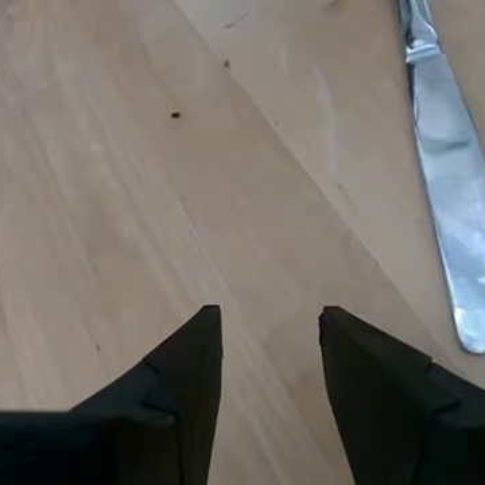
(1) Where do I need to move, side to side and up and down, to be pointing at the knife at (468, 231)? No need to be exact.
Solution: right by 6 cm / up by 1 cm
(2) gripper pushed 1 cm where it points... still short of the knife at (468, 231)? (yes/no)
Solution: yes
